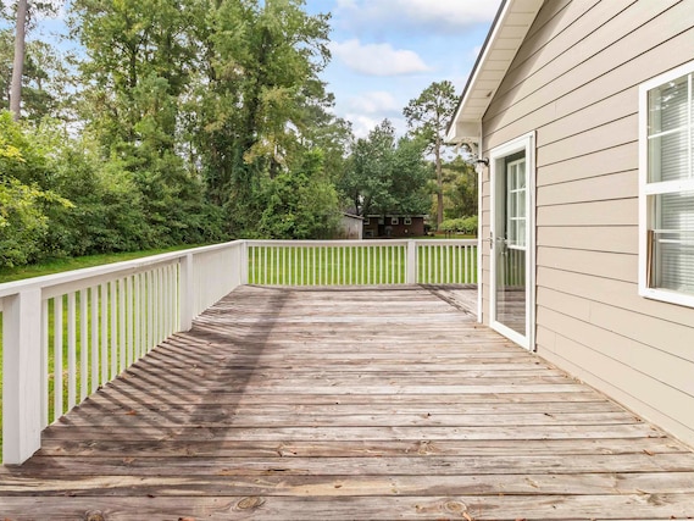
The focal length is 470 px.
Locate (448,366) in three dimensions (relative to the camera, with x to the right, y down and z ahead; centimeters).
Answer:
(76, 79, 353)

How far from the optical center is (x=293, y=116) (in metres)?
20.1

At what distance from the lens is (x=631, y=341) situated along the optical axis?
274 centimetres

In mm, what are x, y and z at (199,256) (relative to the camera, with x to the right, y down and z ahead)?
(-1630, -41, 5156)

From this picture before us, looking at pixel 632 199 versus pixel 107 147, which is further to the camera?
pixel 107 147

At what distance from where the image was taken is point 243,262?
8892 mm

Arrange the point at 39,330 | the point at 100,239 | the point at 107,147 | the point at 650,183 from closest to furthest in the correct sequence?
the point at 39,330 → the point at 650,183 → the point at 100,239 → the point at 107,147

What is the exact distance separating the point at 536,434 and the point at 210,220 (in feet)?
59.8

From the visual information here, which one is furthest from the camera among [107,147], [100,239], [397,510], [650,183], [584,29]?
[107,147]

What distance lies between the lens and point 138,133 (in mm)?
18155

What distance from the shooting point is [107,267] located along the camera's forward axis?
283cm

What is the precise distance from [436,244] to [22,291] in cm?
704

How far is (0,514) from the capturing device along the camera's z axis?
1637mm

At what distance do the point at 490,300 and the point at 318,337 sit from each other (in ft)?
5.97

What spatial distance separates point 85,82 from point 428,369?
2129 centimetres

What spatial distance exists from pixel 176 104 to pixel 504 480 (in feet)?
65.4

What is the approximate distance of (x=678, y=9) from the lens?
7.82 feet

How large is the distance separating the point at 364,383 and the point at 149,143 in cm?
1719

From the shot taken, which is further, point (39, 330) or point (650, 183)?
point (650, 183)

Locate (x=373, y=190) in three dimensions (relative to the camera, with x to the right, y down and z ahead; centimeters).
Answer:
(175, -456, 3087)

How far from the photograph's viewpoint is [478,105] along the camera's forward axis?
5.04 meters

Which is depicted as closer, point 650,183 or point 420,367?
point 650,183

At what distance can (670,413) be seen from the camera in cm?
241
